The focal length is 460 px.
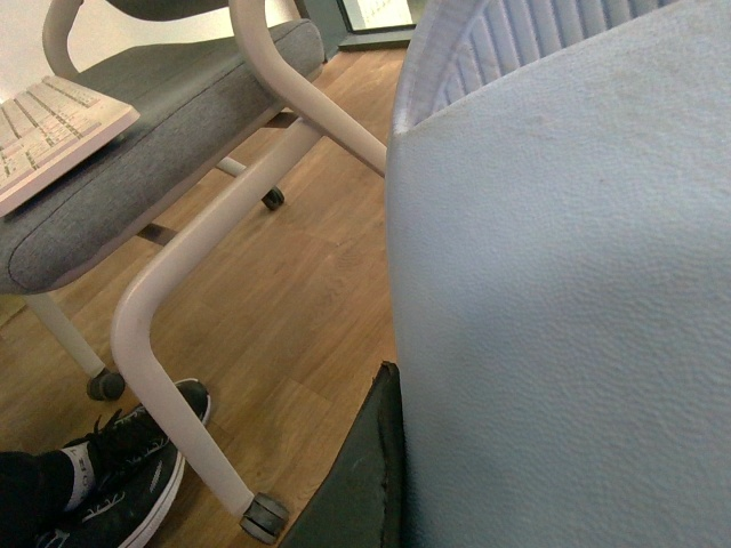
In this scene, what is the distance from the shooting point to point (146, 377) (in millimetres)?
449

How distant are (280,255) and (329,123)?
506 millimetres

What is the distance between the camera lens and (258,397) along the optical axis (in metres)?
0.720

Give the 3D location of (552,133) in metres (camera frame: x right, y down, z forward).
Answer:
(0.026, -0.020, 0.062)

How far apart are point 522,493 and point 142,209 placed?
444 mm

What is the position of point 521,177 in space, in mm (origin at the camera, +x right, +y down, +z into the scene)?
(22, -14, 63)

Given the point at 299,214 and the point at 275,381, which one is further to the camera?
the point at 299,214

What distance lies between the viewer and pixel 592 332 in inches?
2.41

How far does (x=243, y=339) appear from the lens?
82.9 centimetres

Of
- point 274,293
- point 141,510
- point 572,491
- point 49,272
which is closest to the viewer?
point 572,491

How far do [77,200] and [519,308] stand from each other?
430 mm

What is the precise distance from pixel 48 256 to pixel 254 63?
257 millimetres

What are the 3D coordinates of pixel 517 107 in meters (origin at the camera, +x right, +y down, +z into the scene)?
(0.022, -0.025, 0.066)

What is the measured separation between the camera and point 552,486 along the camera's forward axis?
0.061 metres

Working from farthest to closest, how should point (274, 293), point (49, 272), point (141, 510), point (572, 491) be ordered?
point (274, 293), point (141, 510), point (49, 272), point (572, 491)

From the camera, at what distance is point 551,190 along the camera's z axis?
0.201ft

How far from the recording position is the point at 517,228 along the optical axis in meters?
0.063

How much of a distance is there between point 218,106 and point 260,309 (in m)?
0.477

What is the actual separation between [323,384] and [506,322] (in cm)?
65.6

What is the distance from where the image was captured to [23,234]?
371 millimetres

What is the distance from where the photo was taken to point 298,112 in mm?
493

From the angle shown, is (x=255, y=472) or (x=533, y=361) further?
(x=255, y=472)

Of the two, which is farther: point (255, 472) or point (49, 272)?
point (255, 472)
